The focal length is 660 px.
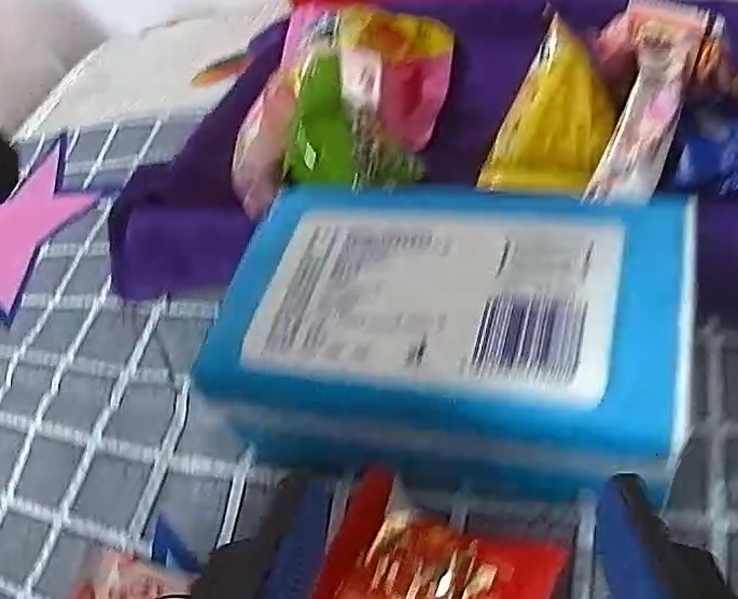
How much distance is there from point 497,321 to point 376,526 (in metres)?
0.078

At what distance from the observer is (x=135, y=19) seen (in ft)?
2.019

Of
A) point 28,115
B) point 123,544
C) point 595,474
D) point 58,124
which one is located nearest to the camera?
point 595,474

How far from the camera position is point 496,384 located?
177 mm

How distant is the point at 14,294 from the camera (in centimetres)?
37.5

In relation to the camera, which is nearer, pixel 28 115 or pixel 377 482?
pixel 377 482

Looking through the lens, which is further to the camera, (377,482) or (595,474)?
(377,482)

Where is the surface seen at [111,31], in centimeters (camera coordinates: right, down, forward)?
(-28.3, -28.3, 63.3)

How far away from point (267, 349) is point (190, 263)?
12.2cm

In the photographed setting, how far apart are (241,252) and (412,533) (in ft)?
0.507

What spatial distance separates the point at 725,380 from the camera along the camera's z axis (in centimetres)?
21.4

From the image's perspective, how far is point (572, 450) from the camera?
0.172 metres

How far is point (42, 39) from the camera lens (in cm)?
62.2

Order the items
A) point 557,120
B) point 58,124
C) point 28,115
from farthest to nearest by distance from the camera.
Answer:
point 28,115
point 58,124
point 557,120

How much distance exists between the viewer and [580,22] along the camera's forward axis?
354mm

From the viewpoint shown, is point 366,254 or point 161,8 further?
point 161,8

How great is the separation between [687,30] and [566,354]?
0.620ft

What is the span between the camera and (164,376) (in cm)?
29.2

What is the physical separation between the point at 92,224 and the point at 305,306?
24.2 centimetres

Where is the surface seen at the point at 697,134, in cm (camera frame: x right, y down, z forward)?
(14.7, -7.7, 26.8)

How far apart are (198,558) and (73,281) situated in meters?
0.199

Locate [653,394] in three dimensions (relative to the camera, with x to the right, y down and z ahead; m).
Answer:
(0.074, 0.025, 0.161)

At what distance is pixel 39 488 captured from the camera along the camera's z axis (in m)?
0.269
